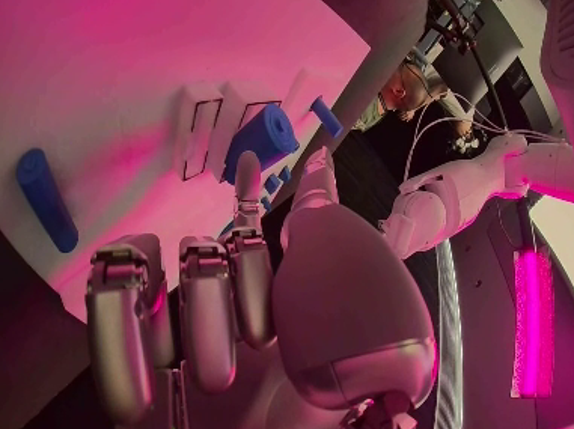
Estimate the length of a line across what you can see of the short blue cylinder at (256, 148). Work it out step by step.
Actual size: about 2.8 cm
Endpoints: (240, 130), (271, 164)
Size in the image = sqrt((271 - 240)^2 + (164 - 130)^2) = 46 px
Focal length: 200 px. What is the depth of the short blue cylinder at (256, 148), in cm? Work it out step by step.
Distance = focal length * actual size / size in the image = 200 * 2.8 / 46 = 12.2 cm
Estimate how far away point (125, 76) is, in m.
0.06
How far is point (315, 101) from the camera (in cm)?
22.1
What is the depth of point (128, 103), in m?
0.07
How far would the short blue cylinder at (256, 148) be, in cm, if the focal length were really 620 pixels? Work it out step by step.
Distance = focal length * actual size / size in the image = 620 * 2.8 / 46 = 37.7 cm
